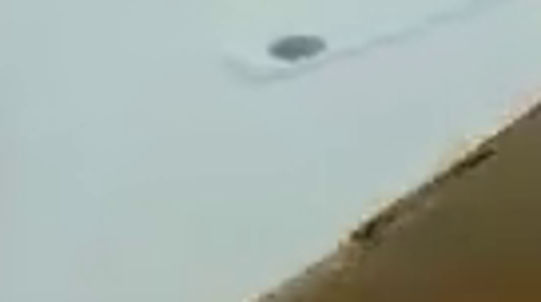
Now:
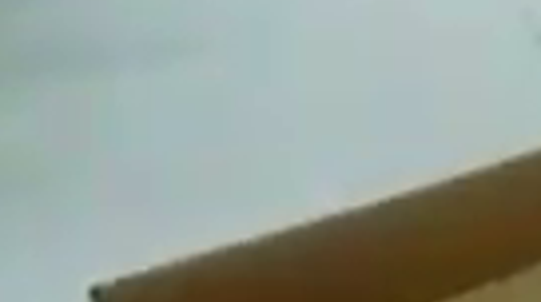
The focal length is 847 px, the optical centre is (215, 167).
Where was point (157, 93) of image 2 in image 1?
out of view
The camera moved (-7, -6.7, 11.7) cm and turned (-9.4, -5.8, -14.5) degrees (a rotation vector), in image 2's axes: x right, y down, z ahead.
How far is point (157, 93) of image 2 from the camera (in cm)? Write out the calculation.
In image 1: out of view, so can't triangulate
Depth ≈ 39.4 cm
